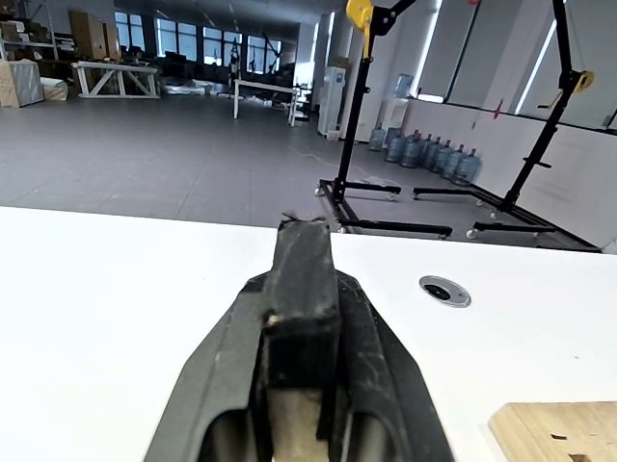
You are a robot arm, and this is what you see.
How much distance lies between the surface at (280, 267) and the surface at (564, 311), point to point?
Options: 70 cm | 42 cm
42 cm
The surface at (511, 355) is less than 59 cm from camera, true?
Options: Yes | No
Yes
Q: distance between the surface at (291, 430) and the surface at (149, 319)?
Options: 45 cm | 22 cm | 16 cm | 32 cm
22 cm
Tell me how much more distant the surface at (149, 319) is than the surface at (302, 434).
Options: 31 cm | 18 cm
18 cm
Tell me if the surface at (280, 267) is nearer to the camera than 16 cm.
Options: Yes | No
Yes
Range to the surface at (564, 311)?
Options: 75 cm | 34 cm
34 cm
